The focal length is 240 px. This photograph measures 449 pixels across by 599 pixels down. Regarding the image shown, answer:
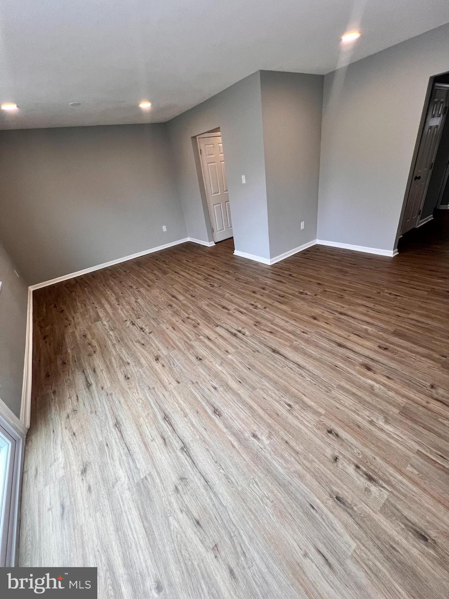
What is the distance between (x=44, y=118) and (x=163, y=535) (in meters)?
4.66

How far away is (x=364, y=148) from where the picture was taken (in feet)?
11.0

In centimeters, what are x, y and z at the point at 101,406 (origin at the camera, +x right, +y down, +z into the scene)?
(-96, 84, 192)

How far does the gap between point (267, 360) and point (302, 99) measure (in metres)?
3.56

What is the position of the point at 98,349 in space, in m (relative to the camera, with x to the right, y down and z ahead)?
(-1.34, 0.52, 2.58)

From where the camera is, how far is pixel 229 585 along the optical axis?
39.8 inches

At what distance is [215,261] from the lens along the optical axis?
4.43m

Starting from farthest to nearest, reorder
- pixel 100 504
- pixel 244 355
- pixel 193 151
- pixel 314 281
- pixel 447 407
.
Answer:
1. pixel 193 151
2. pixel 314 281
3. pixel 244 355
4. pixel 447 407
5. pixel 100 504

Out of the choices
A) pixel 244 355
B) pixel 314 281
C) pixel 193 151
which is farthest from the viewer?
pixel 193 151

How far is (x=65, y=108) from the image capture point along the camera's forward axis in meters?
3.01

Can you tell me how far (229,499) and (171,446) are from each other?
484 mm

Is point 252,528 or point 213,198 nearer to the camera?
point 252,528

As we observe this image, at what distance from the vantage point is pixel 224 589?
1.00 metres

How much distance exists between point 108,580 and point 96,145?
538 cm

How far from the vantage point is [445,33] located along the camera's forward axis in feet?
7.74

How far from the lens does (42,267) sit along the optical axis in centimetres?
430

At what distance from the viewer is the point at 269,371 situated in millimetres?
2020

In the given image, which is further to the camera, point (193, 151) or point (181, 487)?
point (193, 151)

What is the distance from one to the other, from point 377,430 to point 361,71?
404 cm

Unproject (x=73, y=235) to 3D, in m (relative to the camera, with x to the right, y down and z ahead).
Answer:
(-2.77, -1.16, 4.45)

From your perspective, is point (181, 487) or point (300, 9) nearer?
point (181, 487)

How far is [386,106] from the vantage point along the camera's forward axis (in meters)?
3.00

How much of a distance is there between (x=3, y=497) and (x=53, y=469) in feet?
0.87
